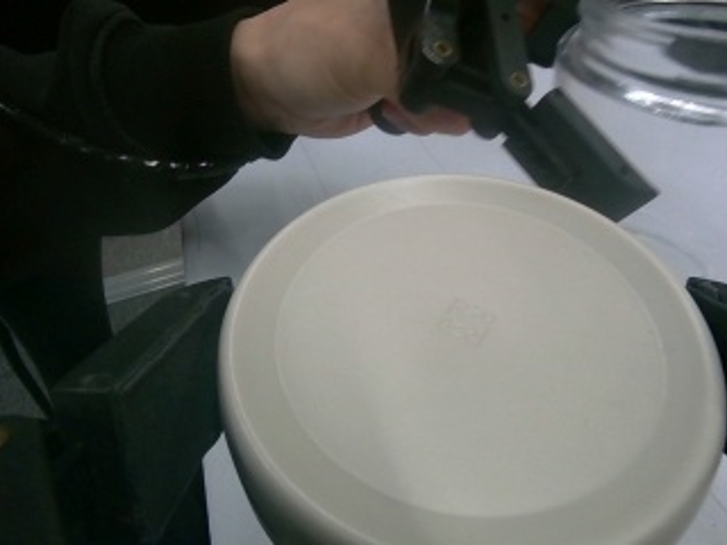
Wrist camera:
So how far away from us is the lid at <469, 366> in this picture? In centimeters, please.
From the viewpoint of this photo, the lid at <469, 366> is 7.3 cm away.

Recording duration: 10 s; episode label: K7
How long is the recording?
10 s

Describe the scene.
A round, off-white object with a flat top sits between two dark gripper fingers over a white surface. Behind it, a person in a dark sleeve holds a black mechanical device. Part of a clear, glass-like container is visible in the upper right corner.

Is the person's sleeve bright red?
No, the sleeve is black.

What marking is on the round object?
It has a faint, small square-shaped mark near the middle of its flat face.

